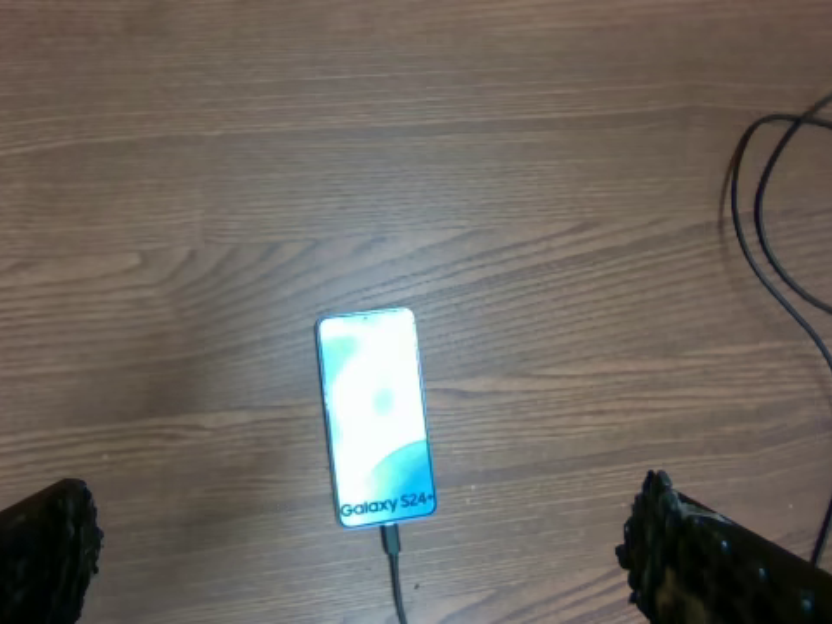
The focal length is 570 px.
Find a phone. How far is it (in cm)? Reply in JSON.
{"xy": [373, 389], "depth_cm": 42.8}
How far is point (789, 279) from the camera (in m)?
0.507
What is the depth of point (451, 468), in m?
0.439
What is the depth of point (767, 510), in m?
0.478
